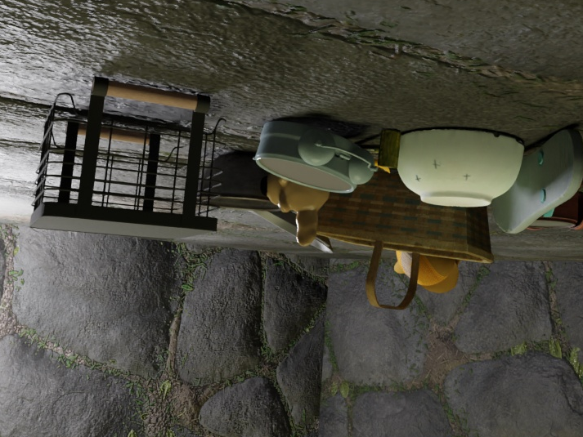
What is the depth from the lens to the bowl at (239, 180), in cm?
106.9
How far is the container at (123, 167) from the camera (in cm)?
79.7
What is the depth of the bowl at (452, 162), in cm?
87.8
